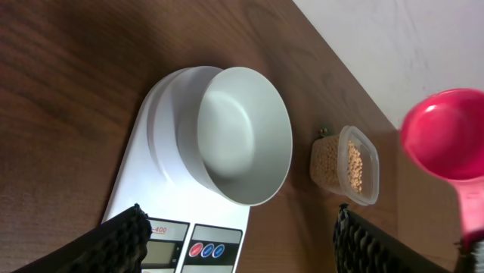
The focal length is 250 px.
Operator: Setting something down next to the red button at (x=195, y=249) but not between the scoop at (x=442, y=128) and the red button at (x=195, y=249), which side of the red button at (x=195, y=249) should it go, right or left?
Robot: left
Operator: If a robot asked for the item further right, in the camera's view, chose wrongly, which did it take, the scoop at (x=442, y=128) or the red button at (x=195, y=249)?
Robot: the red button
